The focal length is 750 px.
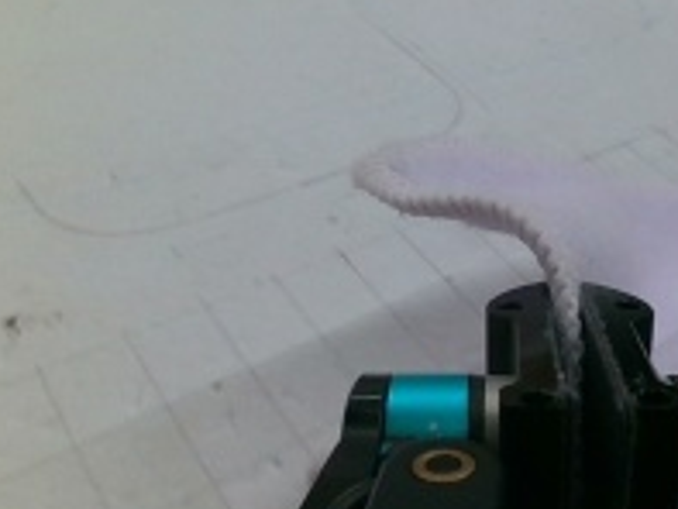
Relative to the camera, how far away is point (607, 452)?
0.08 metres

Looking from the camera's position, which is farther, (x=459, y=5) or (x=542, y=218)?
(x=459, y=5)

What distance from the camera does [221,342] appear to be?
187mm

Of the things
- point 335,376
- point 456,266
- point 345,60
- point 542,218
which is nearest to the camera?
point 542,218

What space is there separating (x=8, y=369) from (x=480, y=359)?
10.8 centimetres

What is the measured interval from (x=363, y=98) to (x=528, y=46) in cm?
8.6

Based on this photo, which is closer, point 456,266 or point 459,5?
point 456,266

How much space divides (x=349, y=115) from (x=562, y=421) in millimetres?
199

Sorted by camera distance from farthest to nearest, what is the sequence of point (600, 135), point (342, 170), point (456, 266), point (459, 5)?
point (459, 5), point (600, 135), point (342, 170), point (456, 266)

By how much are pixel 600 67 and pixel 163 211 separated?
7.33 inches

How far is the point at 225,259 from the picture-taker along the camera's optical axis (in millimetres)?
209

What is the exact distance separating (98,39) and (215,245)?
12.2 centimetres

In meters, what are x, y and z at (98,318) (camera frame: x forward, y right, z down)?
(0.193, -0.056, 0.016)

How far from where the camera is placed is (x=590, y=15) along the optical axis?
1.109ft

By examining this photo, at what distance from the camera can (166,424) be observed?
17.0cm

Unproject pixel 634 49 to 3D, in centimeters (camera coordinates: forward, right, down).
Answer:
(31.5, 12.9, -9.0)

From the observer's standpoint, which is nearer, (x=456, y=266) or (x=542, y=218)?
(x=542, y=218)

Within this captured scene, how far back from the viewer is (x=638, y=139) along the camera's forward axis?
26.0 cm

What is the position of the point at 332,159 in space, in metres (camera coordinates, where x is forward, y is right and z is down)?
(0.244, -0.001, -0.030)

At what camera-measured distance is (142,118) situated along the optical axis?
258 millimetres

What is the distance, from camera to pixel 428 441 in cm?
7.4

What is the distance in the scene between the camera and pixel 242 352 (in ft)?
0.61

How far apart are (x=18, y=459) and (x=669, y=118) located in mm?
239
